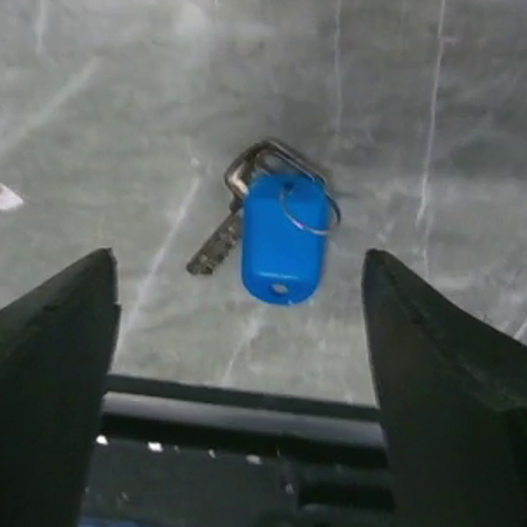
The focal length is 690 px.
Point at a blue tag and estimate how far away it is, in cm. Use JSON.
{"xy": [287, 210], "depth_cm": 18.0}
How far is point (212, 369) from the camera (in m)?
0.228
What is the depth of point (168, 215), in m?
0.193
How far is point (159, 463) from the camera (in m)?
0.260
